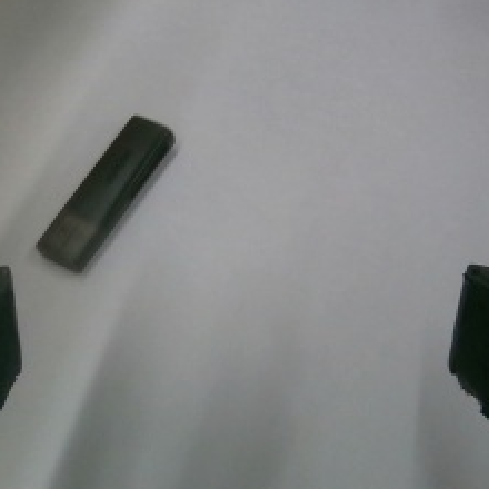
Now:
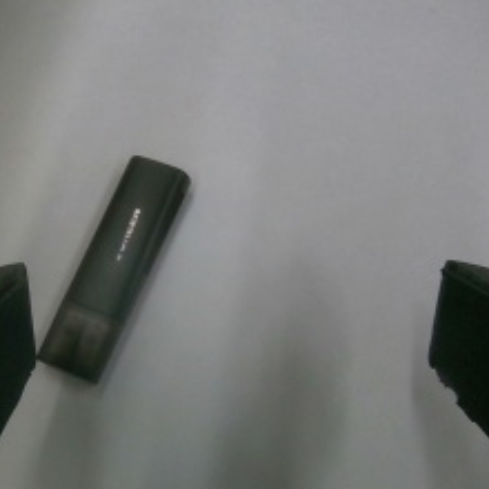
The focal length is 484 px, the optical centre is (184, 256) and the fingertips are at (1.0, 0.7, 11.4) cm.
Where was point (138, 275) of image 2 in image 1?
[123, 199]
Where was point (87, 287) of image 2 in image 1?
[82, 201]
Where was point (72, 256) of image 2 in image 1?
[73, 183]
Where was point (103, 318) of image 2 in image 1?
[92, 223]
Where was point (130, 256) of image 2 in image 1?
[119, 183]
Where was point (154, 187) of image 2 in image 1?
[145, 138]
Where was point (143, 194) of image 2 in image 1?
[136, 141]
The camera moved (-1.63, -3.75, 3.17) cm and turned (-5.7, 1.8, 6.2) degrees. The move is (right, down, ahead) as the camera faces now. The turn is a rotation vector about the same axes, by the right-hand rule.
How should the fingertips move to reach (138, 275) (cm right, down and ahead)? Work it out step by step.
In image 1: (123, 199)
Lens distortion: small
Corrected for the turn = (123, 199) rotated by (5.7, -1.8, -6.2) degrees = (98, 157)
Shift in y = 157 - 275 = -118 px
Pixels from centre = 157 - 256 = -99 px
Depth = (focal length * move down - pixels from centre * move ahead) / shift = (484 * (-3.75) - (-99) * 3.17) / (-118) = (-1815 - (-313.83)) / (-118) = -1501.17 / (-118) = 12.7 cm
Right of the camera = (x - centre x) * depth / focal length = (138 - 184) * 12.7 / 484 = -1.2 cm
Down from the camera = (y - centre y) * depth / focal length = (275 - 256) * 12.7 / 484 = 0.5 cm
From the fingertips = (right, down, depth) - fingertips = (-1.2, 0.5, 12.7) - (1.0, 0.7, 11.4) = (-2.2, -0.2, 1.3) cm
Between the fingers? maybe
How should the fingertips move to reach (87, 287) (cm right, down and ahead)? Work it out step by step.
In image 1: (82, 201)
Lens distortion: small
Corrected for the turn = (82, 201) rotated by (5.7, -1.8, -6.2) degrees = (56, 164)
Shift in y = 164 - 287 = -123 px
Pixels from centre = 164 - 256 = -92 px
Depth = (focal length * move down - pixels from centre * move ahead) / shift = (484 * (-3.75) - (-92) * 3.17) / (-123) = (-1815 - (-291.64)) / (-123) = -1523.36 / (-123) = 12.4 cm
Right of the camera = (x - centre x) * depth / focal length = (87 - 184) * 12.4 / 484 = -2.5 cm
Down from the camera = (y - centre y) * depth / focal length = (287 - 256) * 12.4 / 484 = 0.8 cm
From the fingertips = (right, down, depth) - fingertips = (-2.5, 0.8, 12.4) - (1.0, 0.7, 11.4) = (-3.5, 0.1, 1.0) cm
Between the fingers? maybe
